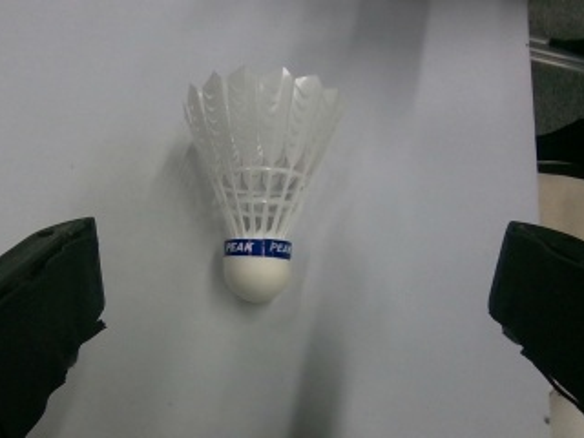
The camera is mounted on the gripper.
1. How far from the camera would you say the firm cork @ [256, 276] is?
~5.6 inches.
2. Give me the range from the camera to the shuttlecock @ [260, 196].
~5.7 inches.
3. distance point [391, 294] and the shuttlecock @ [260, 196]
~2.8 inches.
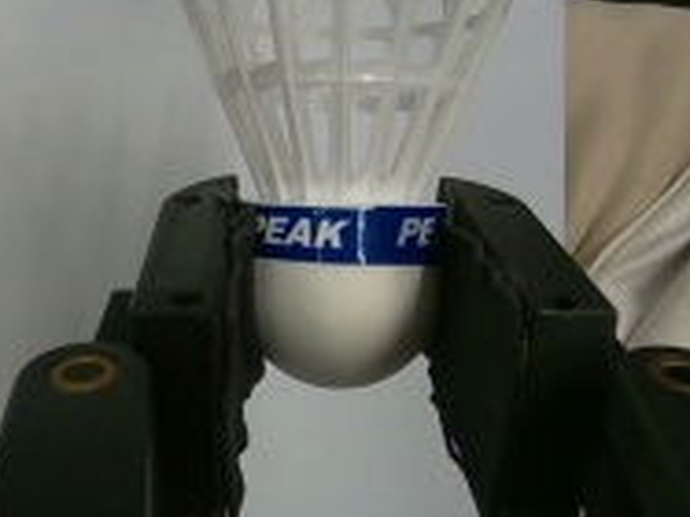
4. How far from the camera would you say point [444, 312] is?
~3.9 inches.
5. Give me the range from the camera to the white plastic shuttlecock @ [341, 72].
~3.3 inches.
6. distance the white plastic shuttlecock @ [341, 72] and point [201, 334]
~1.2 inches.
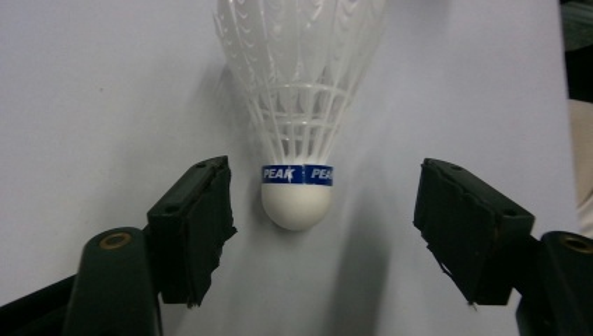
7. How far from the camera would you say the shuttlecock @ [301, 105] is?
~3.9 inches.
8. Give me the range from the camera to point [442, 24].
~6.3 inches.
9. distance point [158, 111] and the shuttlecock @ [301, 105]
~2.8 inches.
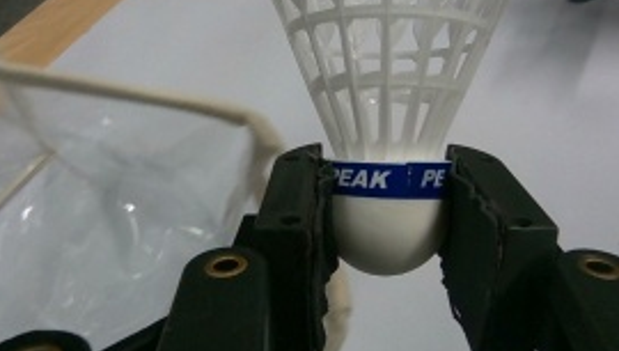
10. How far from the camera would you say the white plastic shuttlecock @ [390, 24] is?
~3.1 inches.
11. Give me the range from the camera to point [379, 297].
~13.1 inches.
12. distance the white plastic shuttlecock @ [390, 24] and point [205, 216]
~12.2 inches.
